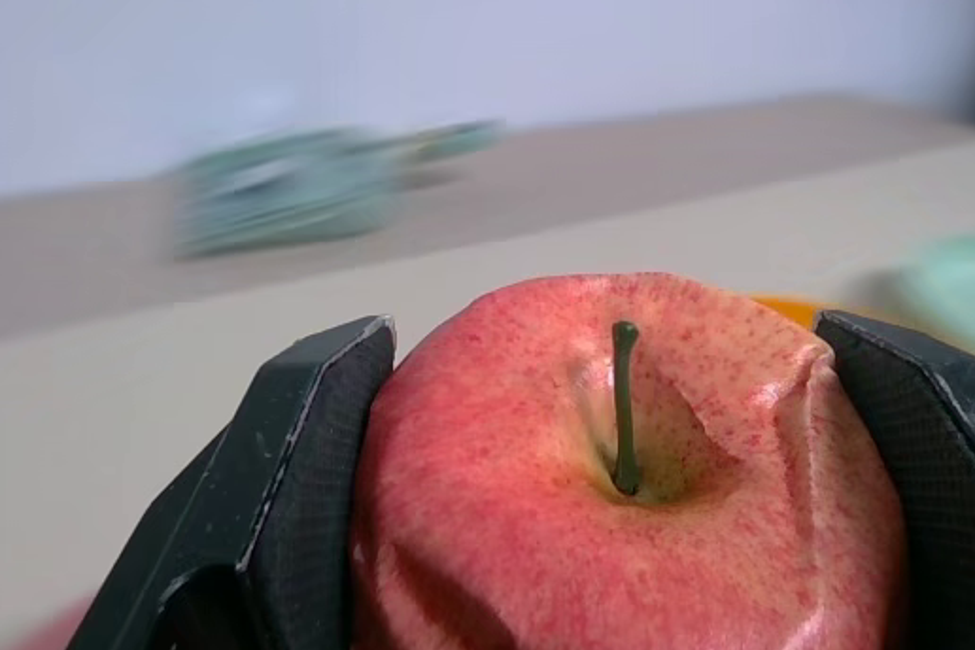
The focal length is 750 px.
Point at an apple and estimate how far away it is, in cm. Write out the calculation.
Pixel: (609, 528)
Endpoints: (356, 499), (896, 499)
Span in pixels = 896 - 356 = 540 px
Physical span ≈ 5.4 cm
Depth = focal length * physical span / span in pixels = 750 * 5.4 / 540 = 7.5 cm
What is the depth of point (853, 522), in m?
0.070
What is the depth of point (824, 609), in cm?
6.2
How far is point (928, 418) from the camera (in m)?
0.070
